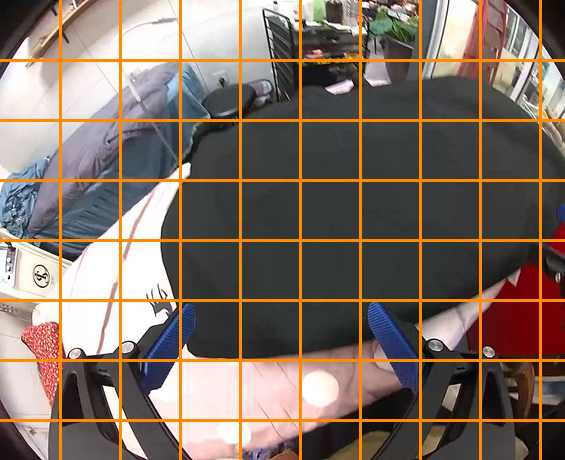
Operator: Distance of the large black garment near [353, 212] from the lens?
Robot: 0.181 metres
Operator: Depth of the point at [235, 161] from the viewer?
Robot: 0.240 metres
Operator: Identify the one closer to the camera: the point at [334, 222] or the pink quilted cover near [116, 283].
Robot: the point at [334, 222]
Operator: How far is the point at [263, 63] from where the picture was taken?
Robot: 1.109 metres
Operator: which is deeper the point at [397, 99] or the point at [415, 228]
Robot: the point at [397, 99]
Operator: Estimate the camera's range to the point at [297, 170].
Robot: 0.210 metres
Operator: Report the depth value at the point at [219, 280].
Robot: 0.202 metres
